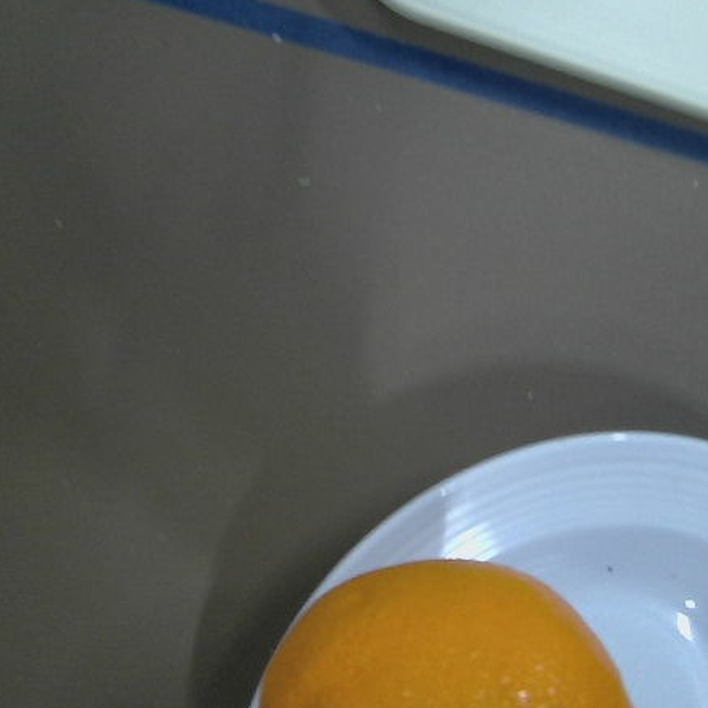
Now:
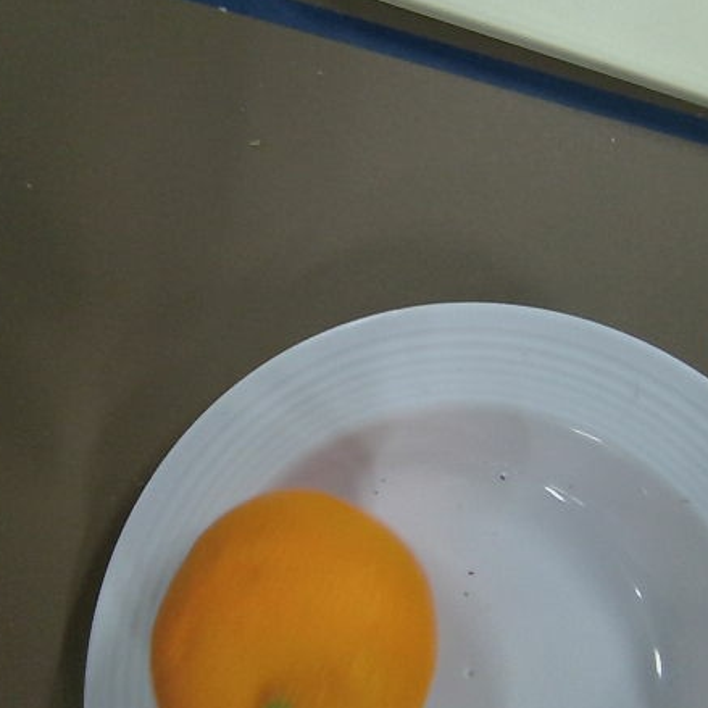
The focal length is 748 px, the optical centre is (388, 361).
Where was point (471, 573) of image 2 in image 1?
hidden
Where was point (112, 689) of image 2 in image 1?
out of view
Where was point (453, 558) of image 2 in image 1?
hidden
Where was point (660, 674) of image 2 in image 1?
out of view
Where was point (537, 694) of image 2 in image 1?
out of view
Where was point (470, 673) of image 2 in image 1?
out of view
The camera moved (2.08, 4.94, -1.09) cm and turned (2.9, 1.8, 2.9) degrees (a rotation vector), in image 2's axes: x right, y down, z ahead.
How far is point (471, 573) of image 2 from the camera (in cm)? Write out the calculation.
Same point in image 1: hidden, so can't triangulate
Depth: about 26.2 cm
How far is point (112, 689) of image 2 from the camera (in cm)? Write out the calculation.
Same point in image 1: out of view, so can't triangulate
Depth: about 22.8 cm
